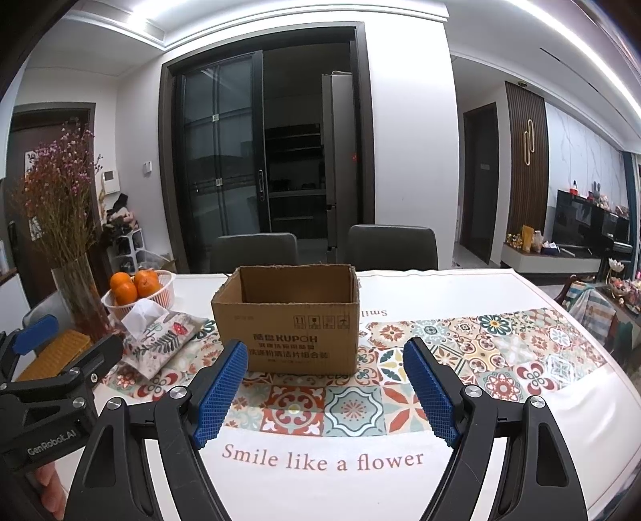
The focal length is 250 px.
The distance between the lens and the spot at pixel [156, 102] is 1.21 meters.
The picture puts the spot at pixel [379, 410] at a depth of 0.33 meters.
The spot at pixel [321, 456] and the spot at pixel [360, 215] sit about 1.62 meters from each other.
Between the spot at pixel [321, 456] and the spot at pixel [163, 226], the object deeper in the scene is the spot at pixel [163, 226].
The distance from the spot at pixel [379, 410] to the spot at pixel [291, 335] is 0.18 meters.
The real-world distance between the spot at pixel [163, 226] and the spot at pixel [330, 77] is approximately 1.70 meters.
